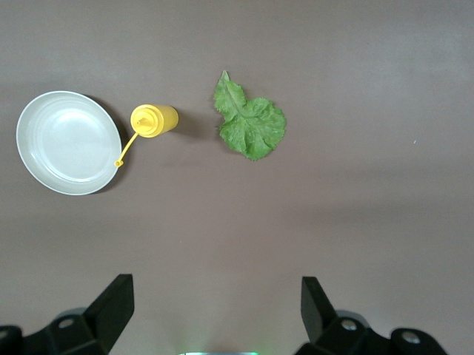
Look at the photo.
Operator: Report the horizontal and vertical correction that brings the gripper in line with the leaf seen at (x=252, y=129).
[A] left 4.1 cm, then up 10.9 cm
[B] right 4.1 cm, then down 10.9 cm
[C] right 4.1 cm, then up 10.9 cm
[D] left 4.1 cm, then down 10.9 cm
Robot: [C] right 4.1 cm, then up 10.9 cm
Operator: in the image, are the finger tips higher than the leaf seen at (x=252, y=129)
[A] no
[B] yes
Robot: [A] no
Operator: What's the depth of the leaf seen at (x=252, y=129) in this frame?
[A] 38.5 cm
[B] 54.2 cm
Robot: [B] 54.2 cm
